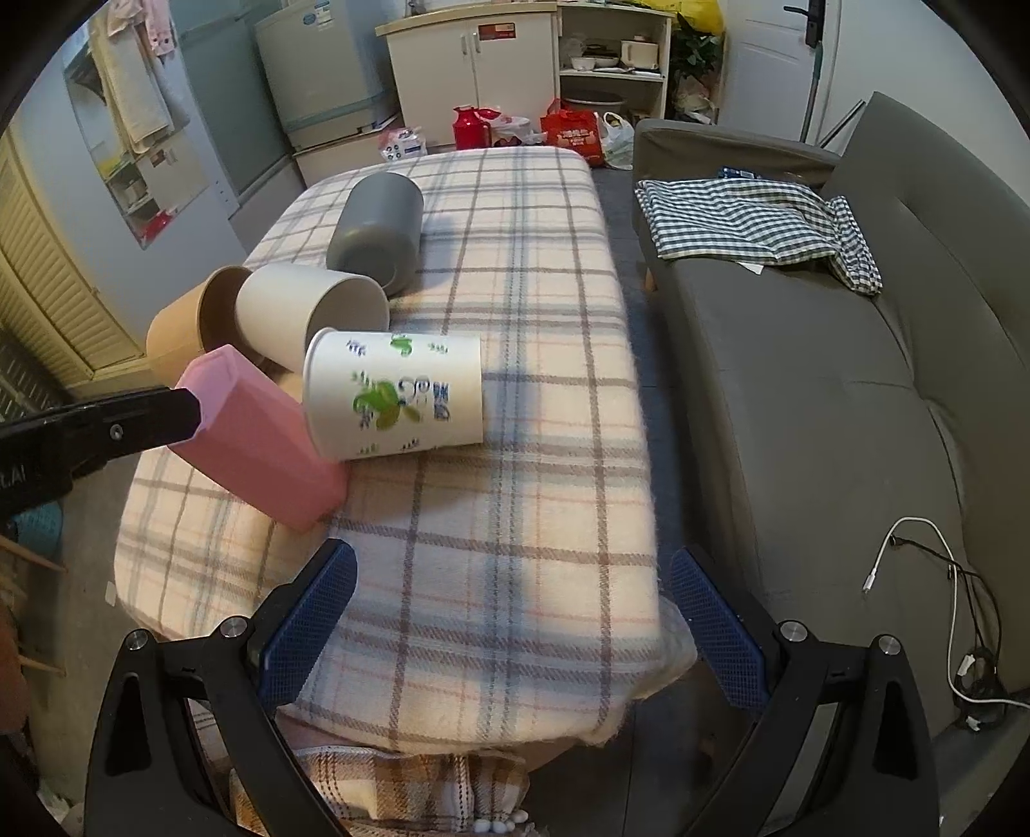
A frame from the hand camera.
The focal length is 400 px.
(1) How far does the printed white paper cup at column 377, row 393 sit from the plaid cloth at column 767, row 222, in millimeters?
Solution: 782 mm
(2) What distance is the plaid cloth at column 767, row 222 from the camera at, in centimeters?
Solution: 57.2 cm
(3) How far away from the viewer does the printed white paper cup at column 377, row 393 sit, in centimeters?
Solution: 16.3 cm
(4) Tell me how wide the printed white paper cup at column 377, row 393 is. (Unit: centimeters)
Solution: 5.5 cm
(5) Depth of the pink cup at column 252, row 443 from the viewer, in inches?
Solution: 5.5 in
